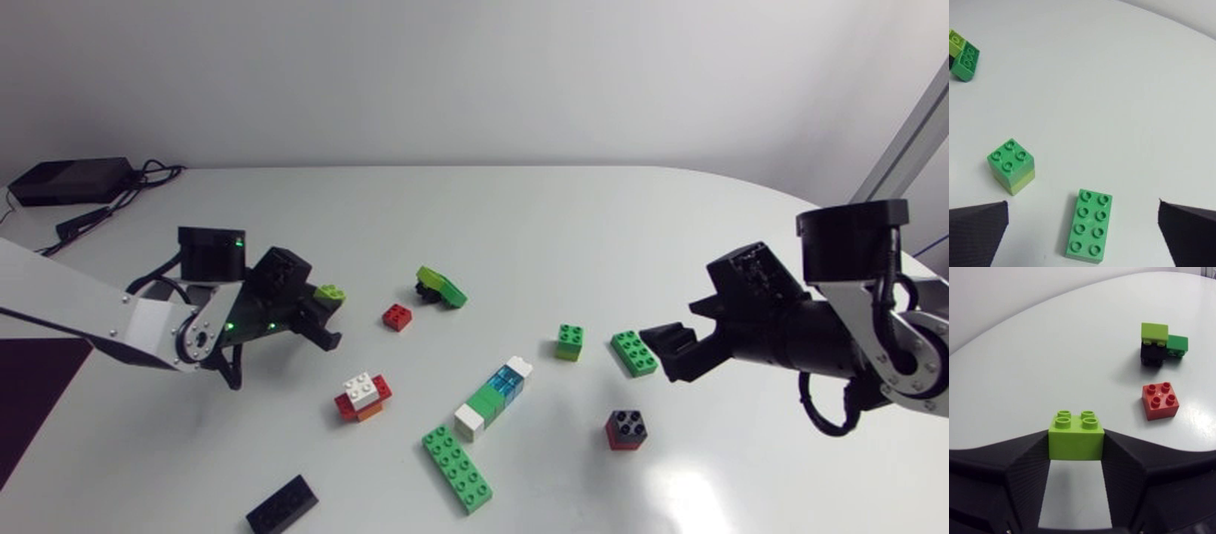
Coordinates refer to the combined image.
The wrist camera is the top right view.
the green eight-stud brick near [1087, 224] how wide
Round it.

3 cm

